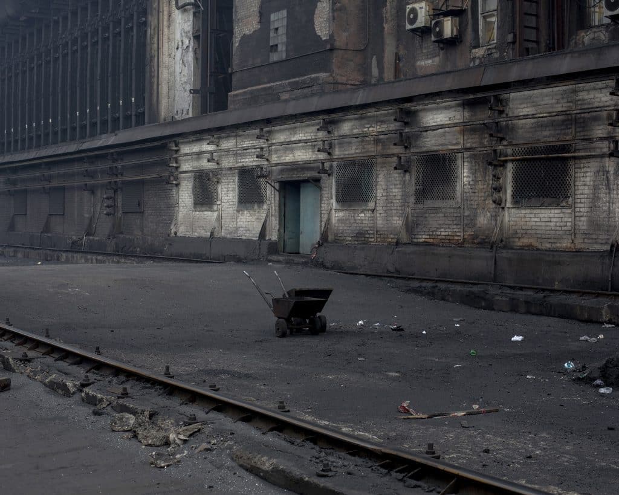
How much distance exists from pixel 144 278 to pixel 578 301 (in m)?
8.80

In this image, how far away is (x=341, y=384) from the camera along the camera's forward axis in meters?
8.02

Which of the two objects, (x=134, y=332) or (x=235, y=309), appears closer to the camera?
(x=134, y=332)

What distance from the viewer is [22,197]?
37.9 metres

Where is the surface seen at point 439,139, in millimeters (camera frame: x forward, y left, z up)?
(17562, -2831, 2363)

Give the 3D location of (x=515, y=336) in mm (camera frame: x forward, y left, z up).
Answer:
(11570, -2961, -1278)

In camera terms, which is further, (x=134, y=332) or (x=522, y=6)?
(x=522, y=6)

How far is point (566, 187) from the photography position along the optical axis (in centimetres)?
1502

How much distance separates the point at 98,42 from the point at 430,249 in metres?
25.3

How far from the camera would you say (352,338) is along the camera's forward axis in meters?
11.4

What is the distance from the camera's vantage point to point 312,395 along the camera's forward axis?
747 cm

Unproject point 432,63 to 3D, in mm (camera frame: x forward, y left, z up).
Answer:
(22625, -3461, 5170)

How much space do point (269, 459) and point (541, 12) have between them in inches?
647

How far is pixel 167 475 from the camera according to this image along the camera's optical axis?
518cm

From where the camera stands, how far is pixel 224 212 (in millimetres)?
24500

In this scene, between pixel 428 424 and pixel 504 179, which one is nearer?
pixel 428 424

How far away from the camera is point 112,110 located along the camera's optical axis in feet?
119

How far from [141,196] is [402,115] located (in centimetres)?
1346

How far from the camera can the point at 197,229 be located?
2570cm

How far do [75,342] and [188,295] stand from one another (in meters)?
4.87

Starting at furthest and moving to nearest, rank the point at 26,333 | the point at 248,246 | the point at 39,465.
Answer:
1. the point at 248,246
2. the point at 26,333
3. the point at 39,465

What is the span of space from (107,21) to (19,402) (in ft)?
105

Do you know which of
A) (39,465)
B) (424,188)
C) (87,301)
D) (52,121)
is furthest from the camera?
(52,121)
